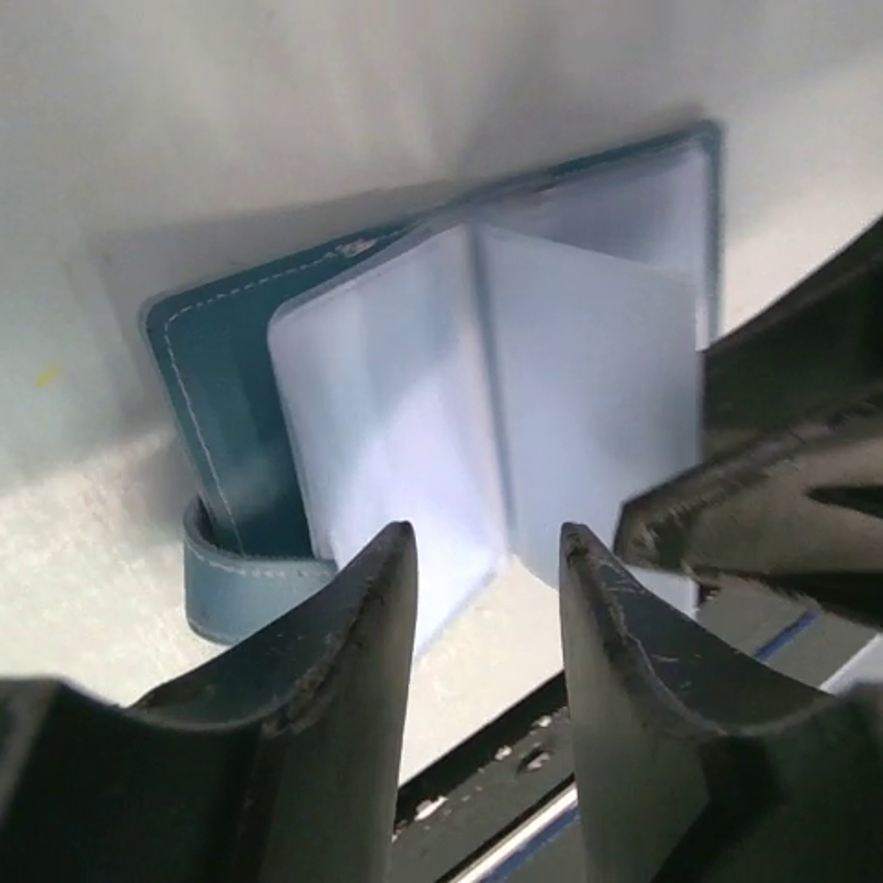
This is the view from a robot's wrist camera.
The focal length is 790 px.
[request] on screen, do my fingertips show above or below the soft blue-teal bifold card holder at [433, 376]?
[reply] below
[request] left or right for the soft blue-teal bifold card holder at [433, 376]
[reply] left
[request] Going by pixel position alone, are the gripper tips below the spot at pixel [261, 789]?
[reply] no
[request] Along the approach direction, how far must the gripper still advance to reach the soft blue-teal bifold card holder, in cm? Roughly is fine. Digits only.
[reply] 5
